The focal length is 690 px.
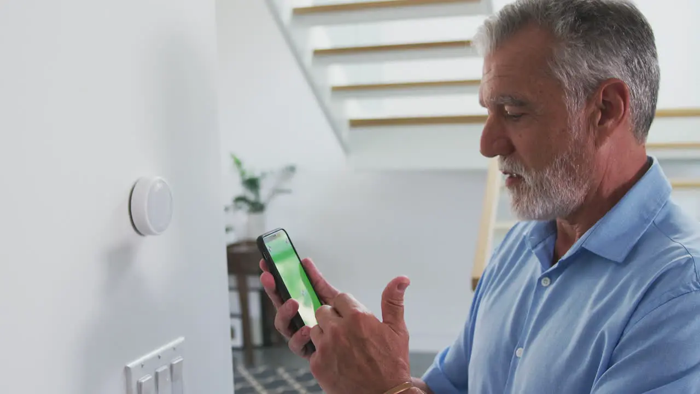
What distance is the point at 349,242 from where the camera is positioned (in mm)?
3852

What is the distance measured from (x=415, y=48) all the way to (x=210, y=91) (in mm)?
1967

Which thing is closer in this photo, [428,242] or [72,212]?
[72,212]

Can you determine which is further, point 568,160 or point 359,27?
point 359,27

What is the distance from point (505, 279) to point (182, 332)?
0.49 metres

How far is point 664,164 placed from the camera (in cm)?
317

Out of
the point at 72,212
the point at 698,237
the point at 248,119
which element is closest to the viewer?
the point at 72,212

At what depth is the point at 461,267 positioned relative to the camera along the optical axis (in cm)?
368

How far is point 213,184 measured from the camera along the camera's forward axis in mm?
950

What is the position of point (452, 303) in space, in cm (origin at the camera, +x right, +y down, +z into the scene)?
(56, 58, 371)

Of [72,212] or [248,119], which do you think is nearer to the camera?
[72,212]

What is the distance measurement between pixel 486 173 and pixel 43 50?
3125 millimetres

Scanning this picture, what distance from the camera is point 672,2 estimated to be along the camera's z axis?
3326mm

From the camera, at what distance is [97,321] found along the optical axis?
2.36 feet

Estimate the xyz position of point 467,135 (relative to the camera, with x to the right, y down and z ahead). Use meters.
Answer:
(0.55, -0.29, 3.21)

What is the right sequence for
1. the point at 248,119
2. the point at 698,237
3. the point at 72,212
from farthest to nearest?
the point at 248,119 > the point at 698,237 > the point at 72,212

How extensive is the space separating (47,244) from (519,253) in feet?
2.30

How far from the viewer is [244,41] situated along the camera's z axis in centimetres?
389

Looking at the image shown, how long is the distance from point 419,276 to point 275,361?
35.2 inches

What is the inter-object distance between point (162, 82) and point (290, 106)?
3.02 metres

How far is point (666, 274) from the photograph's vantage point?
0.79 m

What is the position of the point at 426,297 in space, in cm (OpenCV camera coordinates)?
(42, 55, 375)

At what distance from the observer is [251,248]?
12.0 ft
